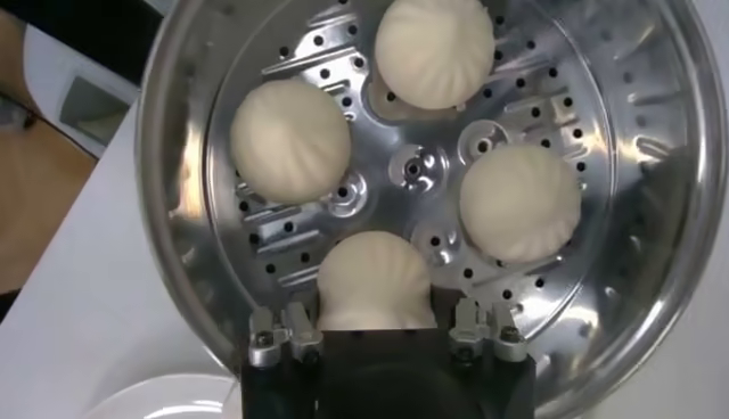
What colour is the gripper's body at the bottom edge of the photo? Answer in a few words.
Mostly black

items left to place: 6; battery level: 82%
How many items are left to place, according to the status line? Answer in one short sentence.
There are 6 items left to place.

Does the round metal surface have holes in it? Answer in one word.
Yes

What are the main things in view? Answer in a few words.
Buns, metal steamer, gripper, white plate

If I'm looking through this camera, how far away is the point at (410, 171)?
About 24.8 centimetres

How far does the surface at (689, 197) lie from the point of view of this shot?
About 20.1 centimetres

